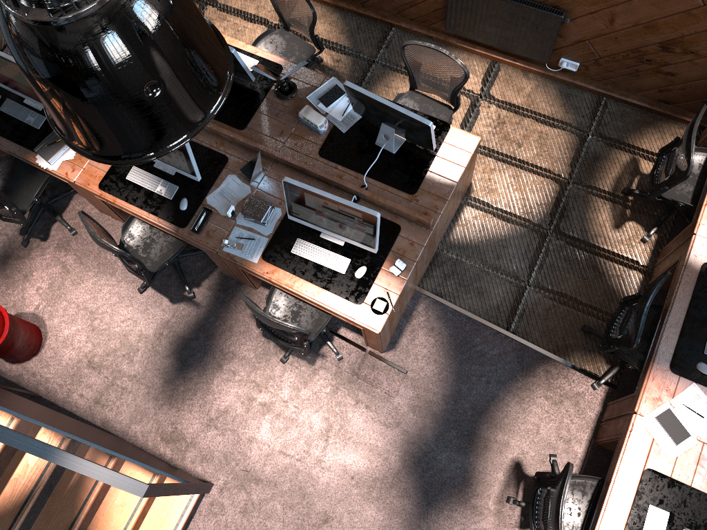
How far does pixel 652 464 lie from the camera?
3867 millimetres

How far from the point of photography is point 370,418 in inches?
190

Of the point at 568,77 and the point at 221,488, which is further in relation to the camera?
the point at 568,77

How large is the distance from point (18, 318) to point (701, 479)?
5.15 meters

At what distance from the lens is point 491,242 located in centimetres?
523

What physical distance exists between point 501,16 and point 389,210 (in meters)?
2.10

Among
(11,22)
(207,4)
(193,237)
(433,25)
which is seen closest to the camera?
(11,22)

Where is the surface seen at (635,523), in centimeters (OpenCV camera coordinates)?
(173, 159, 376)

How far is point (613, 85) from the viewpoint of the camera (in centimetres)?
551

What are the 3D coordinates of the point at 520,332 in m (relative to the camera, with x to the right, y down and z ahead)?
(1.35, 0.55, 4.95)

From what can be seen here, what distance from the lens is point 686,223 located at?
5.13 metres

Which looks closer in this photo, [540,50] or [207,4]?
[540,50]

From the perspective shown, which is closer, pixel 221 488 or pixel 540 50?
pixel 221 488

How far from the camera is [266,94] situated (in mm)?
5015

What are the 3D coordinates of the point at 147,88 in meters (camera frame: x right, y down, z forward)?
(-0.41, -0.35, 1.22)

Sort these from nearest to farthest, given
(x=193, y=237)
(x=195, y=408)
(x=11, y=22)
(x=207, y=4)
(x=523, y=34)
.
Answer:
(x=11, y=22) → (x=193, y=237) → (x=195, y=408) → (x=523, y=34) → (x=207, y=4)

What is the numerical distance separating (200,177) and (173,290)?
3.78ft

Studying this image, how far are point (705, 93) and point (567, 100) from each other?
1.10m

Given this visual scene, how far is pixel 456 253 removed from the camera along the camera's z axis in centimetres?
522

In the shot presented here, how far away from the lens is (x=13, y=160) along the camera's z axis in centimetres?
534

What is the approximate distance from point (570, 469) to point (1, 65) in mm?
5050

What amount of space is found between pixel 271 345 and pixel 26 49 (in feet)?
13.4

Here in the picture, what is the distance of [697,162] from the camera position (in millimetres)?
4808
